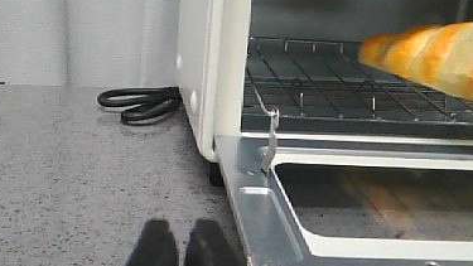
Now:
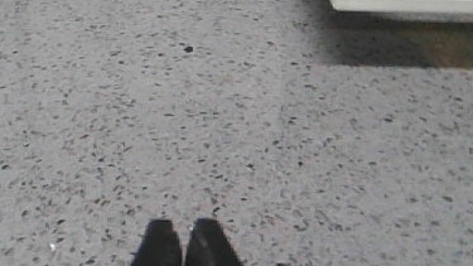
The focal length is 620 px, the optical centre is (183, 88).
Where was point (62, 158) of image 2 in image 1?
out of view
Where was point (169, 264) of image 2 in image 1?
on the gripper
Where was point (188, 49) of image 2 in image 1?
out of view
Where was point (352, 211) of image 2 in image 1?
out of view
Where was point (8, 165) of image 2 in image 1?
out of view
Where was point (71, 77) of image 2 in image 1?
out of view
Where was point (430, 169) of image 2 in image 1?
out of view
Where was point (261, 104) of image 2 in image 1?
out of view
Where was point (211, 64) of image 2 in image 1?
out of view
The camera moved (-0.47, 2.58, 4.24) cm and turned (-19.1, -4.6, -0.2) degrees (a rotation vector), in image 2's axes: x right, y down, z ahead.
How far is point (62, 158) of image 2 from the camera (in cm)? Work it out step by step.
In image 1: out of view, so can't triangulate
Depth by eye ≈ 20.7 cm
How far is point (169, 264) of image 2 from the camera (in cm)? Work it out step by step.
In image 1: it moves with the camera, so can't triangulate
Depth by eye ≈ 9.3 cm
